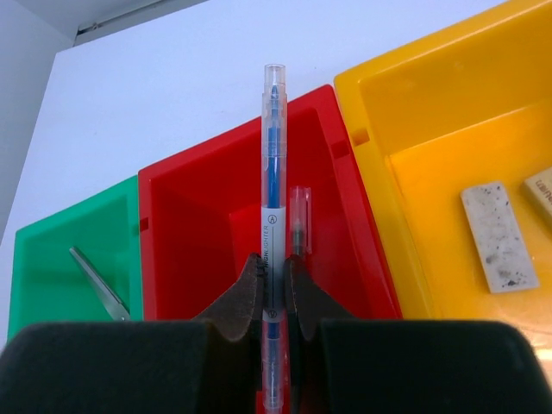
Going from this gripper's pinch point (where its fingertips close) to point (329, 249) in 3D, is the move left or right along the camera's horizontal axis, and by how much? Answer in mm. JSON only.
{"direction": "right", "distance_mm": 32}

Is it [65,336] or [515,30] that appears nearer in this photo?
[65,336]

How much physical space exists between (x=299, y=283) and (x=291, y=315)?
0.02 metres

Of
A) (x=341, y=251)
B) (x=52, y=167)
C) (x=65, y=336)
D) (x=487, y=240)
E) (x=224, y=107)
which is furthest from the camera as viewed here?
(x=52, y=167)

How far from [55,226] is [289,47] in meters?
0.21

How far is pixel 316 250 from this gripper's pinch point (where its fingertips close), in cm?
6.2

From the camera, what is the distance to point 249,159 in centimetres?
17.8

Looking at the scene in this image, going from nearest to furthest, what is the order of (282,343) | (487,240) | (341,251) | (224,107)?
(282,343) → (487,240) → (341,251) → (224,107)

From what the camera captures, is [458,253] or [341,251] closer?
[458,253]

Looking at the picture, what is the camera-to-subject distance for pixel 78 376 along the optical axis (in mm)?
31

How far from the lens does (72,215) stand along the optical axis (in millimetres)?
202

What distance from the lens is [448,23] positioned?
8.43 inches

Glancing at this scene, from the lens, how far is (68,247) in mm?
237

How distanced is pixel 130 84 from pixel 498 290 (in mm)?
366

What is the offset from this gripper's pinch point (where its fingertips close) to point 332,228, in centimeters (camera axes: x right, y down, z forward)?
(3.4, -1.2, 5.7)

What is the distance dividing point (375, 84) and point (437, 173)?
7.8cm

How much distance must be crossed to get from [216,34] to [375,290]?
0.29 m

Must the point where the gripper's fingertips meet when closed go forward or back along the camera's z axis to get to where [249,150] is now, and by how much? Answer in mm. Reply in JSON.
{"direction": "forward", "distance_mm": 22}

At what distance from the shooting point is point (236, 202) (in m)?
0.22

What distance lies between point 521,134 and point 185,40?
29.6 centimetres

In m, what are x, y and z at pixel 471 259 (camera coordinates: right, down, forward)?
(0.100, 0.026, 0.175)

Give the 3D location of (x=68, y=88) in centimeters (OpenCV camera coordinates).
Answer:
(-25.6, -14.7, 40.6)

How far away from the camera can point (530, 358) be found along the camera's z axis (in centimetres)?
3.3

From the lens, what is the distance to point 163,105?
0.32m

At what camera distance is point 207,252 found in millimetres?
203

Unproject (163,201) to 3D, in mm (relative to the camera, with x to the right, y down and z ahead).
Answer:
(-63, -4, 182)

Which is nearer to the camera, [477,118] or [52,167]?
[477,118]
